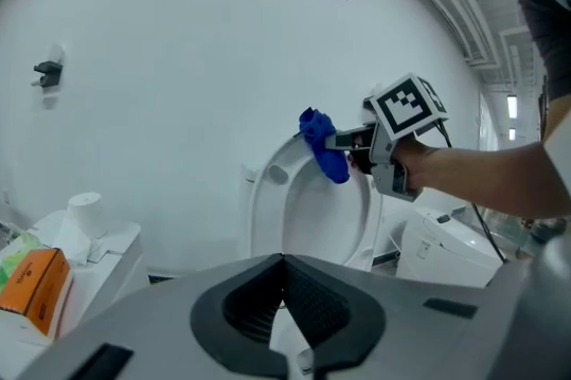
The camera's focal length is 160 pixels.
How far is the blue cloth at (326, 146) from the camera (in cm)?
30.8
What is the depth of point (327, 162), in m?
0.283
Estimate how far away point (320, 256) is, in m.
0.355
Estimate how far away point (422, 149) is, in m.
0.171
